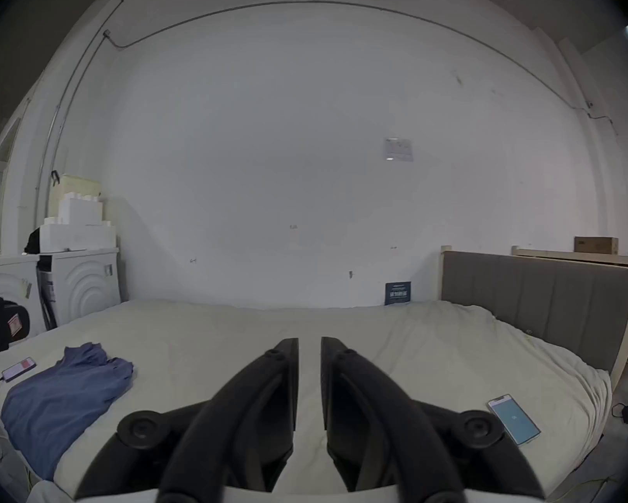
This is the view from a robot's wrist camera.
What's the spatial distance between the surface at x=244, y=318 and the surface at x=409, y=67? That's roughly 2.15 m.
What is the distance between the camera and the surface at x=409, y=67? About 1.27 m.
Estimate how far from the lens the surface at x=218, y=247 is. The depth is 1.26 m.
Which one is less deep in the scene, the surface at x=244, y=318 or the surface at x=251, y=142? The surface at x=244, y=318 is nearer.
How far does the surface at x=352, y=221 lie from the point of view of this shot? It's 1.29 m away.
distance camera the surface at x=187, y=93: That's 1.19 m.
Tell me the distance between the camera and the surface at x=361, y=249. Roughly 1.30 m from the viewpoint.
